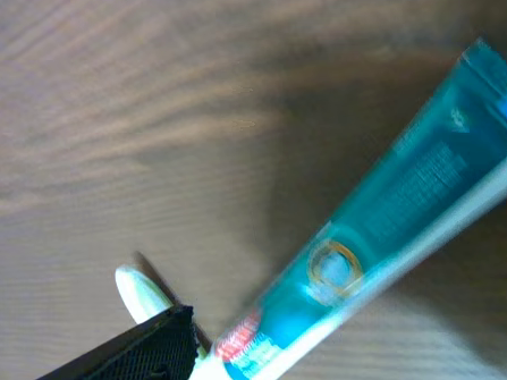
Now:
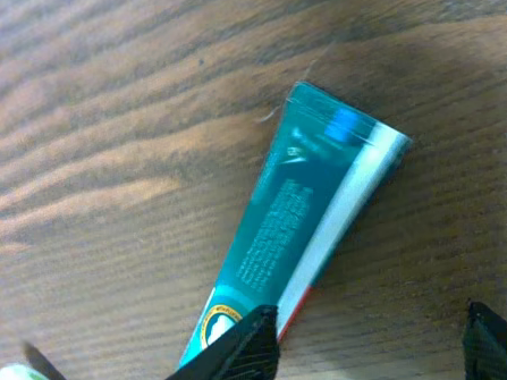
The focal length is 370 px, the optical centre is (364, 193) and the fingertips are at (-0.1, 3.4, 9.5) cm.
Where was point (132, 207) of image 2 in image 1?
[242, 137]
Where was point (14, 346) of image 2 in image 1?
[122, 250]
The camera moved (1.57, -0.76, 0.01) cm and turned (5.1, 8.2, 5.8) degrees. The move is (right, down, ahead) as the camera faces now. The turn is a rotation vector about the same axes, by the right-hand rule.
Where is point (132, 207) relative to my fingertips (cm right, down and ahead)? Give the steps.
Same point in image 1: (242, 137)
Lens distortion: small
With the camera's turn undone = (242, 137) rotated by (-5.1, -8.2, -5.8) degrees = (178, 184)
Parallax in x = 178 - 132 = 46 px
Pixels from centre = 178 - 364 = -186 px
Depth = (focal length * move right - pixels from centre * move ahead) / parallax = (370 * 1.57 - (-186) * 0.01) / 46 = (580.9 - (-1.86)) / 46 = 582.76 / 46 = 12.7 cm
Right of the camera = (x - centre x) * depth / focal length = (132 - 364) * 12.7 / 370 = -8.0 cm
Down from the camera = (y - centre y) * depth / focal length = (207 - 193) * 12.7 / 370 = 0.5 cm
From the fingertips = (right, down, depth) - fingertips = (-8.0, 0.5, 12.7) - (-0.1, 3.4, 9.5) = (-7.9, -2.9, 3.2) cm
Would the fingertips close on that exact spot? no
